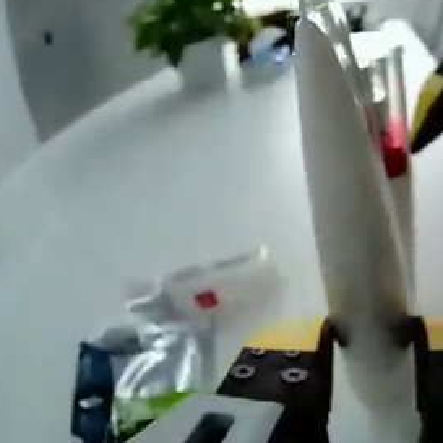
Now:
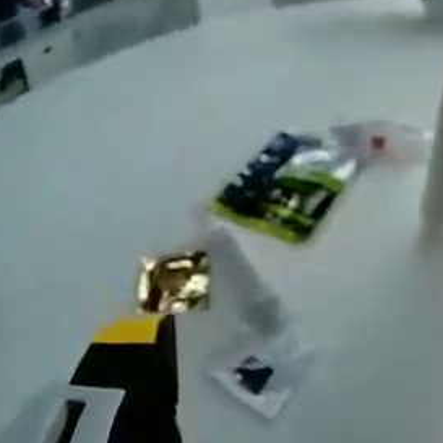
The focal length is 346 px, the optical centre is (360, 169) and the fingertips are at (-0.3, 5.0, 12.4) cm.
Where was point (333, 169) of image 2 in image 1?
[175, 373]
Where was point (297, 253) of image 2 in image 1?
out of view
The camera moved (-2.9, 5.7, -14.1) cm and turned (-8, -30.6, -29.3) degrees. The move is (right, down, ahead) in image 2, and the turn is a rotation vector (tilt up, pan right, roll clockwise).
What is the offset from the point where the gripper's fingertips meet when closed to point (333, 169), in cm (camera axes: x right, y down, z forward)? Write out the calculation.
In image 1: (175, 373)
Lens distortion: too large to triangulate
Depth by eye ~ 37.1 cm
Right of the camera = (x - centre x) * depth / focal length = (333 - 360) * 37.1 / 346 = -2.9 cm
Down from the camera = (y - centre y) * depth / focal length = (169 - 169) * 37.1 / 346 = 0.0 cm
Offset = (right, down, depth) - fingertips = (-2.9, 0.0, 37.1) - (-0.3, 5.0, 12.4) = (-2.6, -5.0, 24.7) cm
Between the fingers? no
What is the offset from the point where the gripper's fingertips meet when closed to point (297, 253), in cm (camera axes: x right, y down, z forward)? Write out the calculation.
In image 1: out of view, so can't triangulate
Depth by eye ~ 28.0 cm
Right of the camera ~ -5.2 cm
Down from the camera ~ 7.0 cm
Offset = (right, down, depth) - fingertips = (-5.2, 7.0, 28.0) - (-0.3, 5.0, 12.4) = (-4.9, 2.0, 15.6) cm
Between the fingers? no
